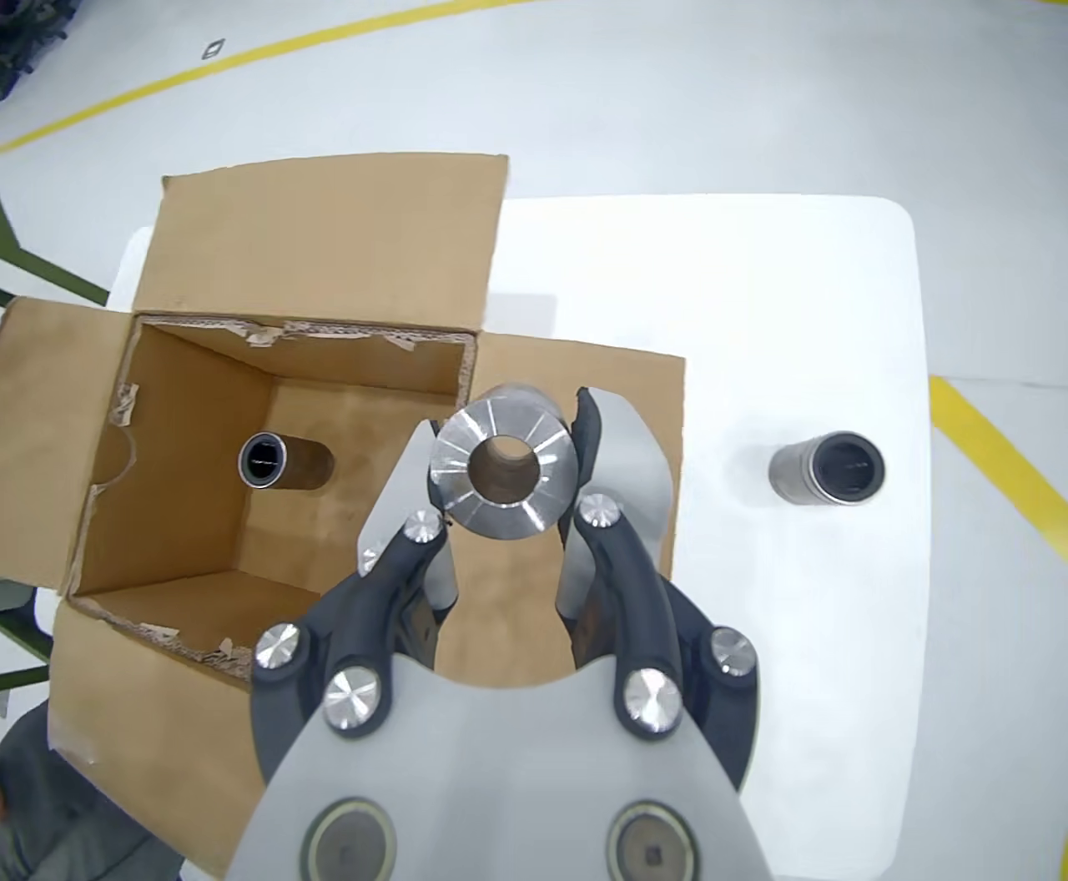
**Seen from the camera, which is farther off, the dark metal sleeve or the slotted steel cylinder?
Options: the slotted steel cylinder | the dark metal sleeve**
the dark metal sleeve

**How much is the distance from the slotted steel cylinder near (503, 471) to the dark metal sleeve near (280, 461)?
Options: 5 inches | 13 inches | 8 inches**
13 inches

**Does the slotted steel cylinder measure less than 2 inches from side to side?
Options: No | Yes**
Yes

